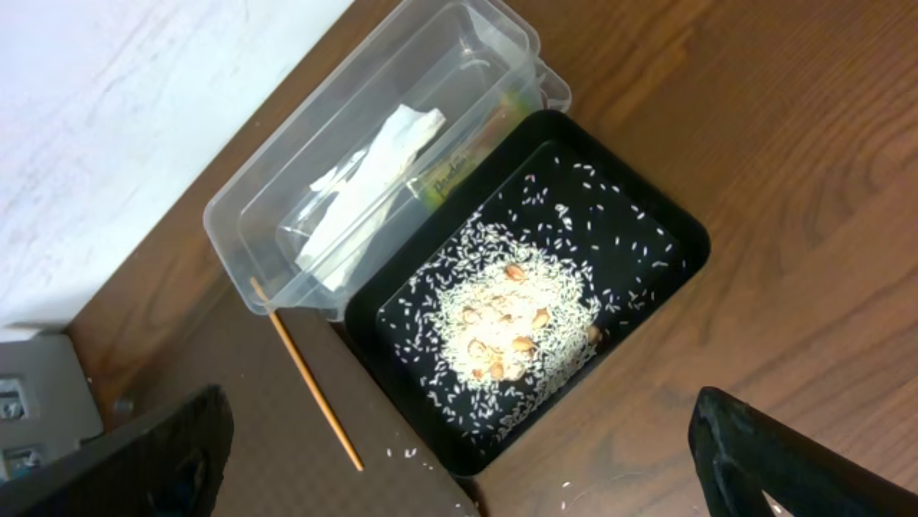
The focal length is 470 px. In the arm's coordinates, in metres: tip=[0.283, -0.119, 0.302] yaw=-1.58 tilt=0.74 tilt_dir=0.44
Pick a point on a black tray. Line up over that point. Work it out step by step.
Black tray: at (649, 236)
Spot straight below the gripper: (596, 382)
Gap right in the picture ≈ 0.048 m
Gap up in the picture ≈ 0.117 m
Picture right, in the arm's axes = (cos(yaw), sin(yaw)) = (cos(-1.58), sin(-1.58)) = (-0.009, -1.000)
Picture up, in the arm's axes = (-sin(yaw), cos(yaw)) = (1.000, -0.009)
Move = gap right × picture right + gap up × picture up = 0.048 × (-0.009, -1.000) + 0.117 × (1.000, -0.009) = (0.117, -0.049) m
Goal = tip + move = (0.283, -0.119) + (0.117, -0.049) = (0.400, -0.168) m
Length of the move = √(0.117² + (-0.049)²) = 0.127 m
Lined up already (within 0.02 m)? 0.127 ≥ 0.02, so no
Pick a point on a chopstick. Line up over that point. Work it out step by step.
Chopstick: at (281, 328)
Spot straight below the gripper: (596, 382)
Gap right in the picture ≈ -0.316 m
Gap up in the picture ≈ 0.049 m
Picture right, in the arm's axes = (cos(yaw), sin(yaw)) = (cos(-1.58), sin(-1.58)) = (-0.009, -1.000)
Picture up, in the arm's axes = (-sin(yaw), cos(yaw)) = (1.000, -0.009)
Move = gap right × picture right + gap up × picture up = -0.316 × (-0.009, -1.000) + 0.049 × (1.000, -0.009) = (0.052, 0.316) m
Goal = tip + move = (0.283, -0.119) + (0.052, 0.316) = (0.335, 0.197) m
Length of the move = √(0.052² + 0.316²) = 0.320 m
Lined up already (within 0.02 m)? 0.320 ≥ 0.02, so no
